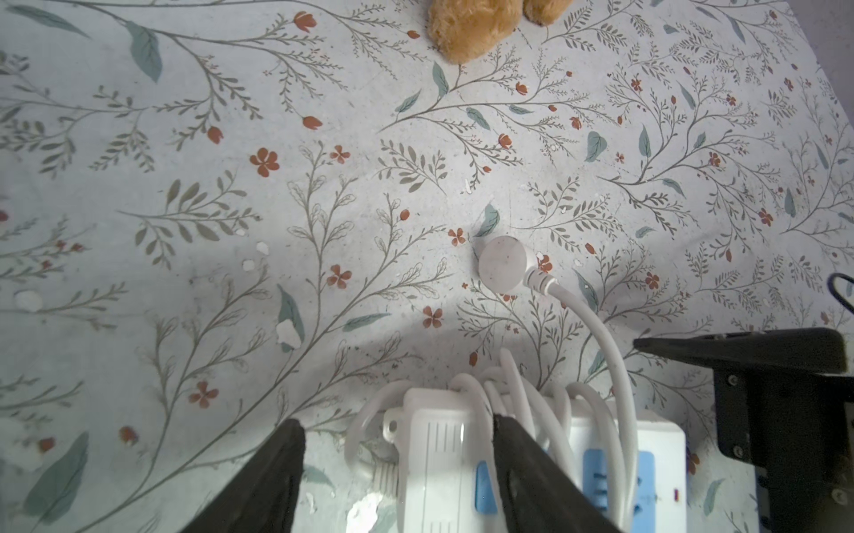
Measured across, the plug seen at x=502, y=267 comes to 4.4cm.
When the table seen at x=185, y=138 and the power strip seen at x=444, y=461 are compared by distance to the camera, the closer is the power strip.
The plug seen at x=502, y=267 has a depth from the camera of 19.0cm.
